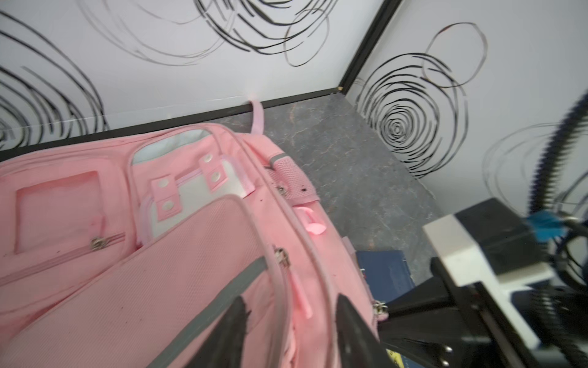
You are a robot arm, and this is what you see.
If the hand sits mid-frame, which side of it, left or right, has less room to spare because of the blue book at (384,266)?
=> right
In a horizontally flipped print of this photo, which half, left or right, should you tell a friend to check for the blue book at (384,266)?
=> left
